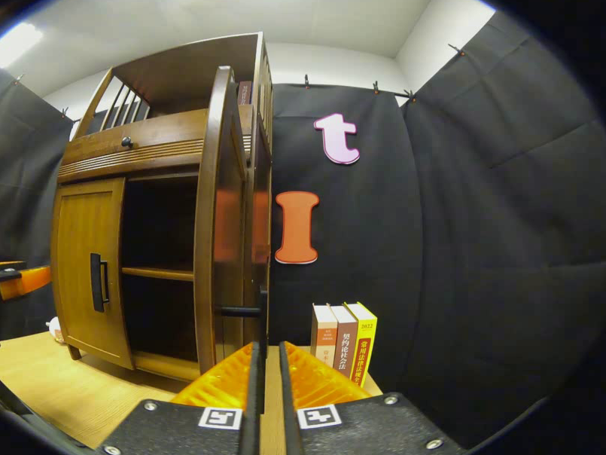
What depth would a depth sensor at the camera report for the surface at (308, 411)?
It's about 6.2 centimeters away.

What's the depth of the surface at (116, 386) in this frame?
It's roughly 34.8 centimeters from the lens.

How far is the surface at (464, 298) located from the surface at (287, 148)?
100.0 centimeters

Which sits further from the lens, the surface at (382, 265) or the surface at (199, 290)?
It's the surface at (382, 265).

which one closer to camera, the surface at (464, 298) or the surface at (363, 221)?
The surface at (464, 298) is closest.

